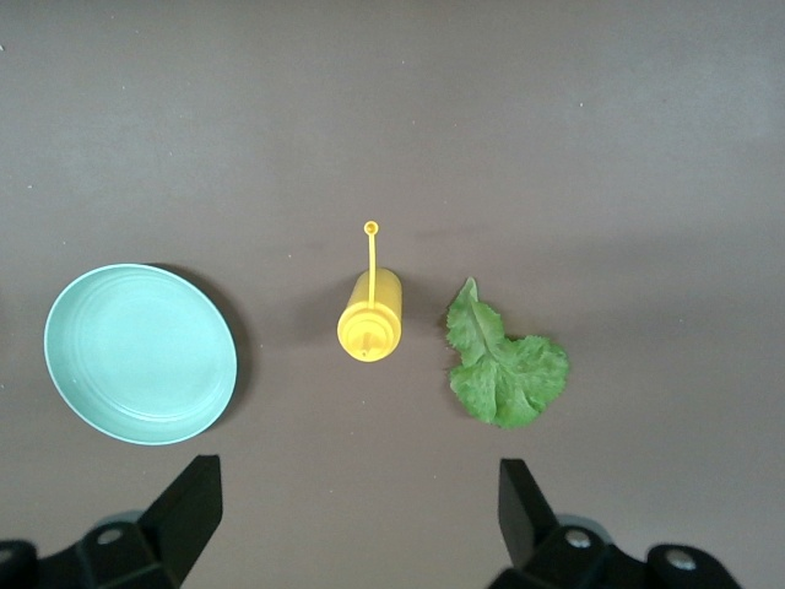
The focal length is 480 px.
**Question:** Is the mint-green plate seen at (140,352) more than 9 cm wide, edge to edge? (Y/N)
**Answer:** Y

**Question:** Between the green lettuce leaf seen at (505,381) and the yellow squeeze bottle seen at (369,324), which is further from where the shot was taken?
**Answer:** The green lettuce leaf is deeper.

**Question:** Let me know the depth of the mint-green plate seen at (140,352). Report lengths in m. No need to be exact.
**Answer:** Estimated at 0.50 m.

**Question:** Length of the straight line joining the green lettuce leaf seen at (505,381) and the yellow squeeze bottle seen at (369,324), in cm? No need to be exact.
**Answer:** Just about 22 cm.

